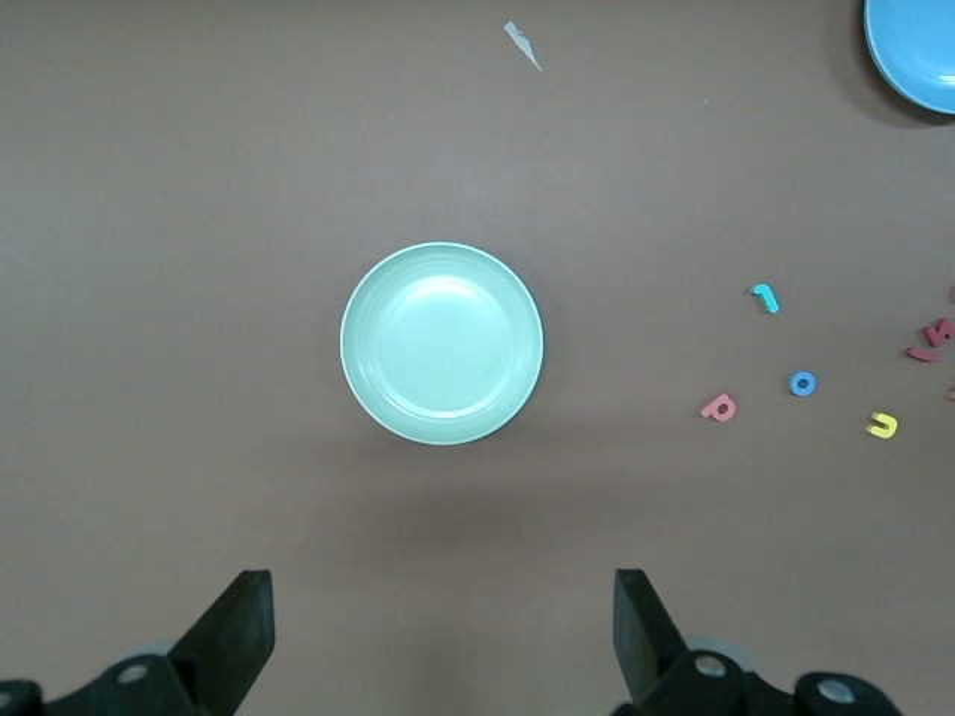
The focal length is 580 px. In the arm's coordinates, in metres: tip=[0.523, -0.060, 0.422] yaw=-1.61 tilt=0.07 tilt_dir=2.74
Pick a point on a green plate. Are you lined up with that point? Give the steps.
Green plate: at (442, 343)
Spot straight below the gripper: (482, 362)
Offset right in the image ~ -0.040 m
Offset up in the image ~ 0.019 m
Image right, in the arm's axes = (cos(yaw), sin(yaw)) = (cos(-1.61), sin(-1.61)) = (-0.039, -0.999)
Image up, in the arm's axes = (-sin(yaw), cos(yaw)) = (0.999, -0.039)
Move = offset right * image right + offset up * image up = -0.040 * (-0.039, -0.999) + 0.019 * (0.999, -0.039) = (0.021, 0.039) m
Target = tip + move = (0.523, -0.060) + (0.021, 0.039) = (0.544, -0.021) m
Distance to move = sqrt(0.021**2 + 0.039**2) = 0.044 m
Lined up (within 0.02 m)? 0.044 >= 0.02, so no
